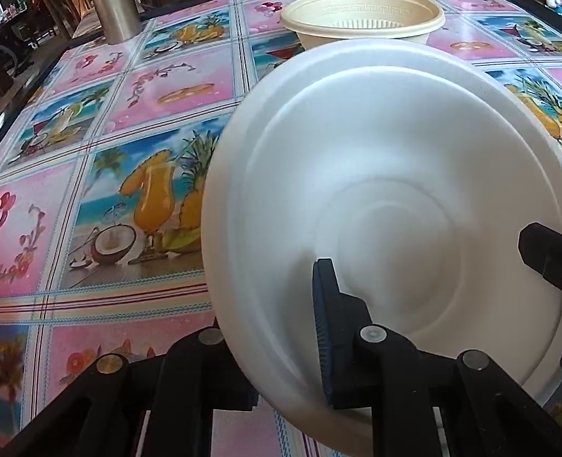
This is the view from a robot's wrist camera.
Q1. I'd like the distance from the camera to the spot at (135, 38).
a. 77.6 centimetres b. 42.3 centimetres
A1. b

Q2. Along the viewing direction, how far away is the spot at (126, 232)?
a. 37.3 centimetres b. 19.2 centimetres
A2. b

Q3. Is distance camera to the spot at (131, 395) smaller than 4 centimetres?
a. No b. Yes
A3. a

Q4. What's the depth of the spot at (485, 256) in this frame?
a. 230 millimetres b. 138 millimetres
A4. b

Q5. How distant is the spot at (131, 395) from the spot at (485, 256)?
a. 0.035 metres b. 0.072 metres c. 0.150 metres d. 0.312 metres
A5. c

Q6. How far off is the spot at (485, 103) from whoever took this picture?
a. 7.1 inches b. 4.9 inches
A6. b

